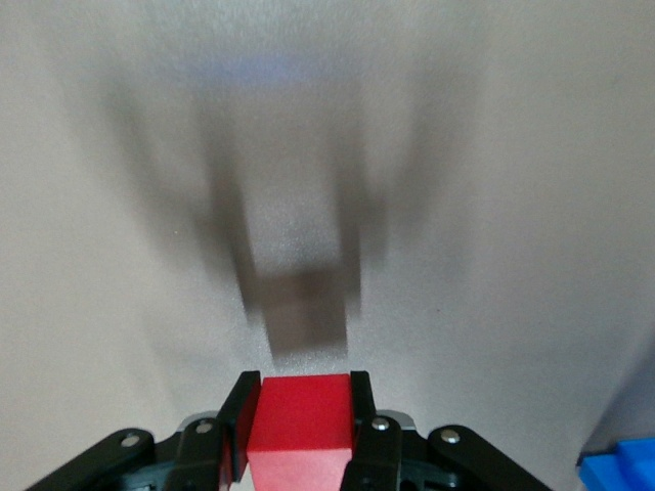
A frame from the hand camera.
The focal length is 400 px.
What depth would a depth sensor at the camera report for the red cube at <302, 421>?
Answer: 135 millimeters.
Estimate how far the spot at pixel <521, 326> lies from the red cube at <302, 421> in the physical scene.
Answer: 121 millimeters.
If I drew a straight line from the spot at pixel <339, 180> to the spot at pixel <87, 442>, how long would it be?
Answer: 186 millimeters.
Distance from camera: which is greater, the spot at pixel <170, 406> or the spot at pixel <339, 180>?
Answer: The spot at pixel <170, 406>.
